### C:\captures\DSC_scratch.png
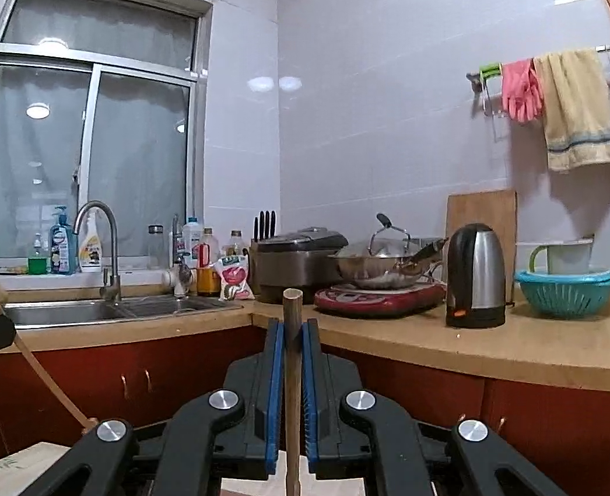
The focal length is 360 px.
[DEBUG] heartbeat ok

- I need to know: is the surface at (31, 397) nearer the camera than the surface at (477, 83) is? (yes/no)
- yes
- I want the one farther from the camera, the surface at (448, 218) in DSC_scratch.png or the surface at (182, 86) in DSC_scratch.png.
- the surface at (182, 86) in DSC_scratch.png
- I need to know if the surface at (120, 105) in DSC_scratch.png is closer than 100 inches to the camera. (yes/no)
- yes
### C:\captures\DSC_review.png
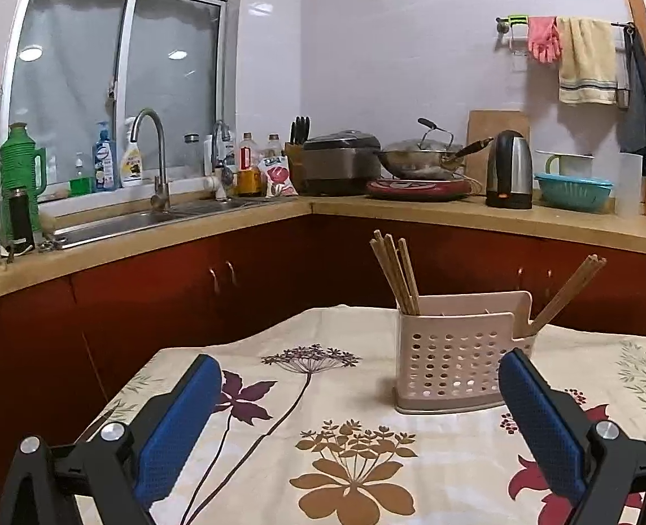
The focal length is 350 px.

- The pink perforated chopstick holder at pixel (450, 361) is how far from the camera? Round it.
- 15 inches
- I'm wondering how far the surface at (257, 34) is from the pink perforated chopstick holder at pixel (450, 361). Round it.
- 69 inches
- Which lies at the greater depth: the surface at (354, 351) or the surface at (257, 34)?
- the surface at (257, 34)
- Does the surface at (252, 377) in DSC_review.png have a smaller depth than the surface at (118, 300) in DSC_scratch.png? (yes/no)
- yes
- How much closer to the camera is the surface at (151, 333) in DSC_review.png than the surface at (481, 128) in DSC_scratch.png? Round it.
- 12 inches
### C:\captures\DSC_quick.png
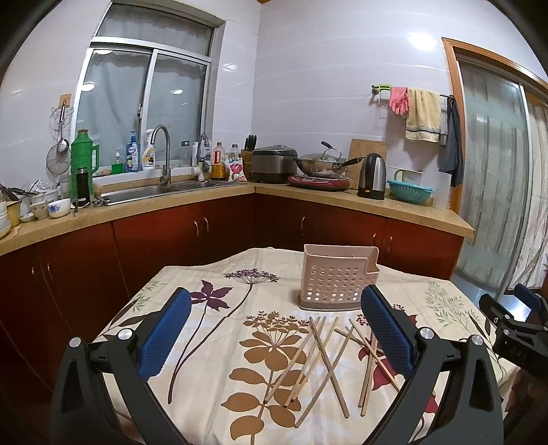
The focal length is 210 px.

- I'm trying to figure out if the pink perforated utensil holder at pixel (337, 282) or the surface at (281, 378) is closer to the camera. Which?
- the surface at (281, 378)
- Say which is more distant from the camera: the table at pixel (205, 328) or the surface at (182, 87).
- the surface at (182, 87)
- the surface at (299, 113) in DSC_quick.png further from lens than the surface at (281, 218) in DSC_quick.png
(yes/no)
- yes
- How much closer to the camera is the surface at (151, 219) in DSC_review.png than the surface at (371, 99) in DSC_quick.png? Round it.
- 8 inches
